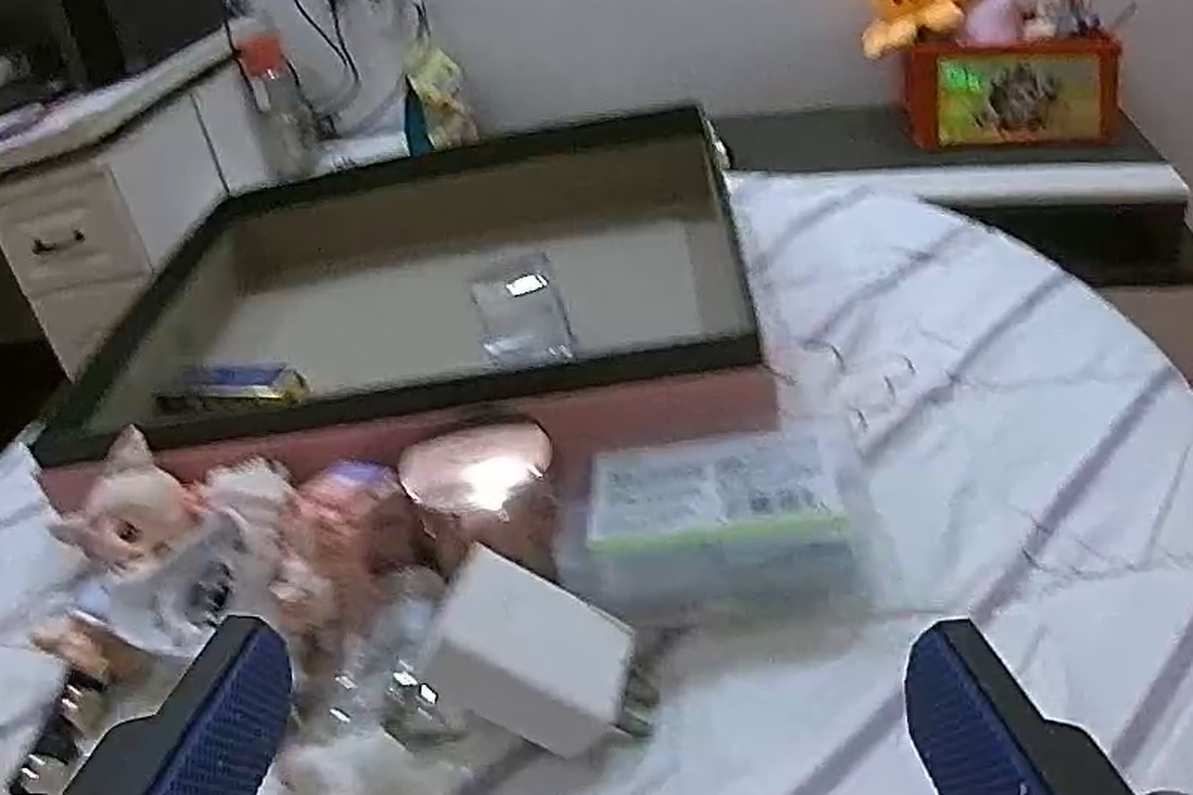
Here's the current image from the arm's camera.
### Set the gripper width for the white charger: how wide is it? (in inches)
2.1

